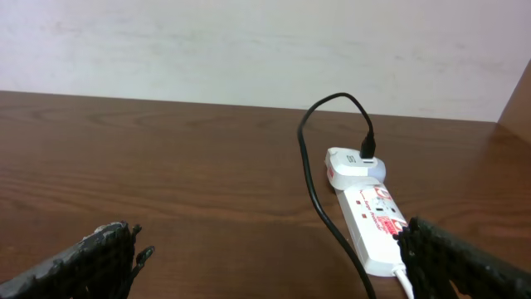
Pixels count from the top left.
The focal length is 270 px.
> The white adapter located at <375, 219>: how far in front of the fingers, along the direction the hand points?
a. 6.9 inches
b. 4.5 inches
a.
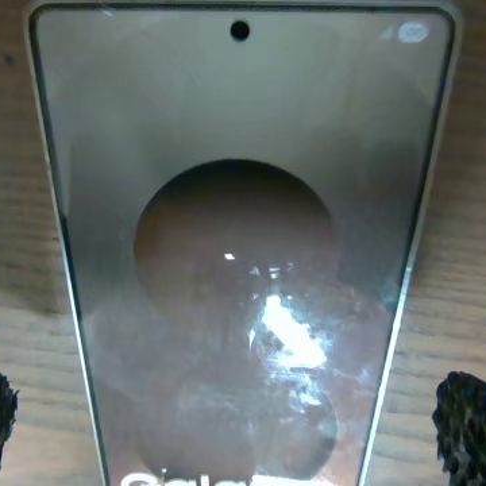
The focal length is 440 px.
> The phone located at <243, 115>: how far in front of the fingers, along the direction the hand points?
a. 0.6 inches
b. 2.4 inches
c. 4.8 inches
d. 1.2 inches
a.
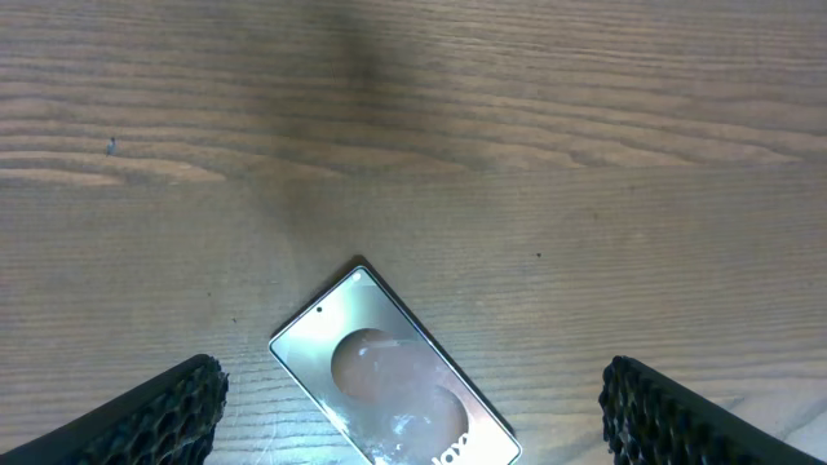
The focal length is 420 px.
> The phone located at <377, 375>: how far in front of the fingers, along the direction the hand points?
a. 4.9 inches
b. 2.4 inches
a.
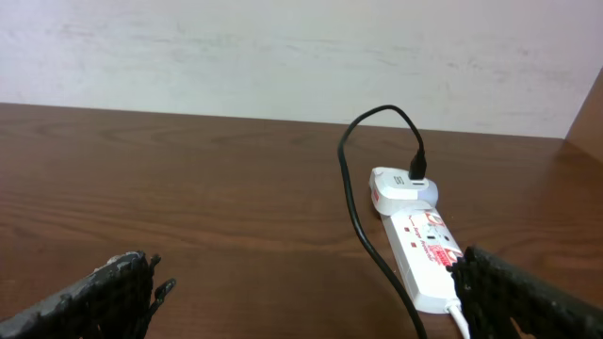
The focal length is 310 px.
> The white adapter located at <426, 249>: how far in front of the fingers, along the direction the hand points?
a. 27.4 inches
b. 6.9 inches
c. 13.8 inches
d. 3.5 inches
b.
